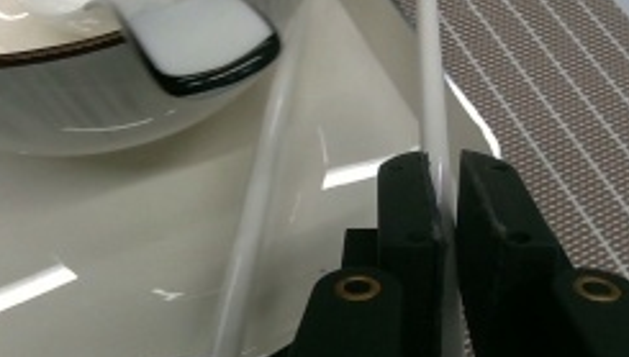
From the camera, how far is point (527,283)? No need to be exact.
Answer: Looks like 73 mm.
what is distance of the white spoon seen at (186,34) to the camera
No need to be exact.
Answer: Estimated at 79 mm.
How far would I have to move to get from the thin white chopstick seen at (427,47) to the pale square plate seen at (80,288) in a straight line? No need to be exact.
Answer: It's about 102 mm.
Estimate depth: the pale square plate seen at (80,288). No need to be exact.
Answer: 145 mm or so.
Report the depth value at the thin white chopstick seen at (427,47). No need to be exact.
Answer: I'd say 131 mm.
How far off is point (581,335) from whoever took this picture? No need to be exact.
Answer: Around 59 mm.
